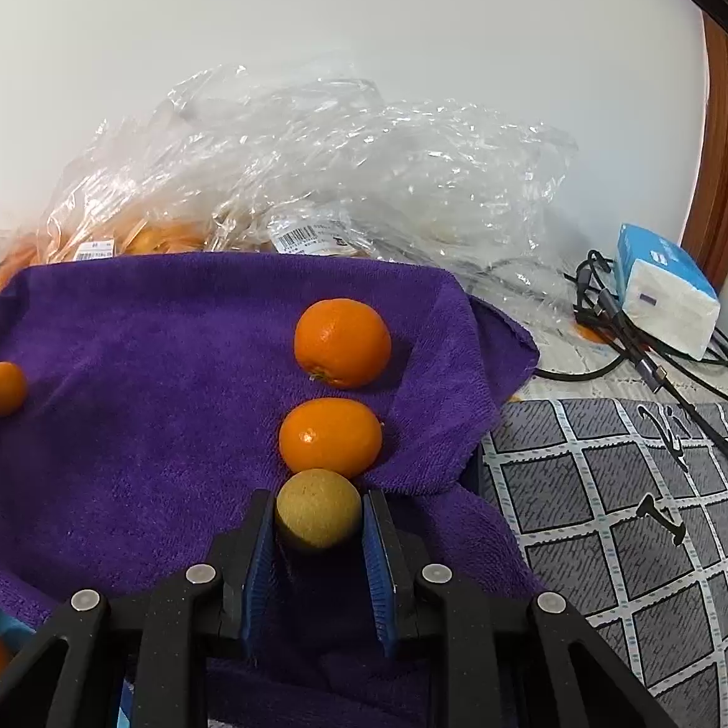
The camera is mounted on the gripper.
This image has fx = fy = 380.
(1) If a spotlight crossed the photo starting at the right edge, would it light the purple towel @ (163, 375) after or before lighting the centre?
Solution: After.
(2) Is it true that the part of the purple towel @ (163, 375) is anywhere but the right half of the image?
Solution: Yes.
